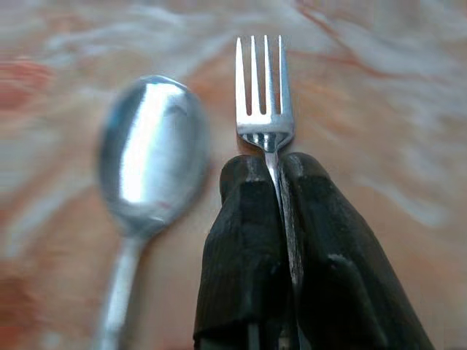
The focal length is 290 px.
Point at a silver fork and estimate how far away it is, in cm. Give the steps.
Position in the image: (270, 130)
Opposite edges: (236, 126), (293, 123)
Span in the image = sqrt((293 - 236)^2 + (126 - 123)^2) = 57 px
Actual span ≈ 2.5 cm
Distance = focal length * actual span / span in the image = 290 * 2.5 / 57 = 12.7 cm
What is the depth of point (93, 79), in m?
0.14
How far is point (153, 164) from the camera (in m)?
0.10
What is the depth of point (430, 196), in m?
0.10
